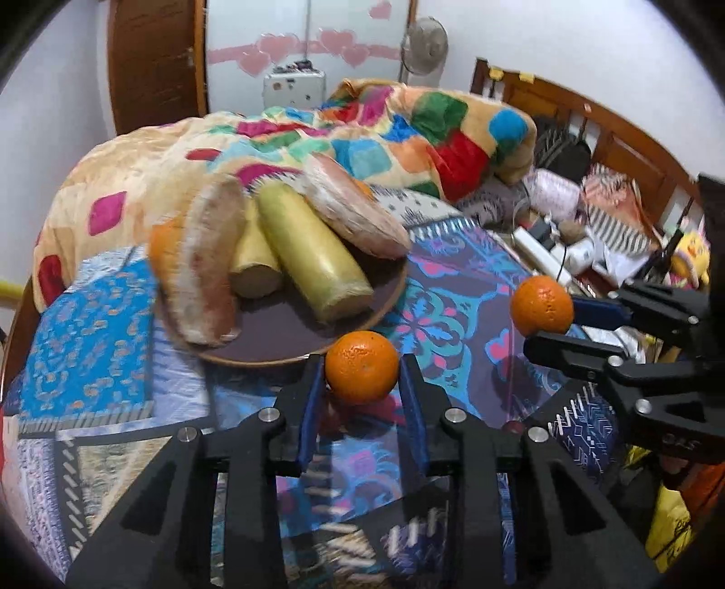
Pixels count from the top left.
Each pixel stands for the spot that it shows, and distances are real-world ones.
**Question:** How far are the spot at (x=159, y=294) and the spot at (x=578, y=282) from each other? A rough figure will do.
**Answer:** 77 cm

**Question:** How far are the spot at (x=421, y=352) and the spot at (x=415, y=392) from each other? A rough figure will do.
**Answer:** 8 cm

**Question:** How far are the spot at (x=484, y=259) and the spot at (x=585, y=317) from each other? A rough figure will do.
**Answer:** 12 cm

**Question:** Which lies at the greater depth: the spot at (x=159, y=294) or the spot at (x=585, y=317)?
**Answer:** The spot at (x=159, y=294)

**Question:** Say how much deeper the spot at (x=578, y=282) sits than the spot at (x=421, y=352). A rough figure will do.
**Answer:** 37 cm

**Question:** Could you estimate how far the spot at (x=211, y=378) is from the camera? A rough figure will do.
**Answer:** 14 cm

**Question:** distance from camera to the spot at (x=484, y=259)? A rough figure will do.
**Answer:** 24 cm

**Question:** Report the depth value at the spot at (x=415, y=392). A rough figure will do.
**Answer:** 9 cm

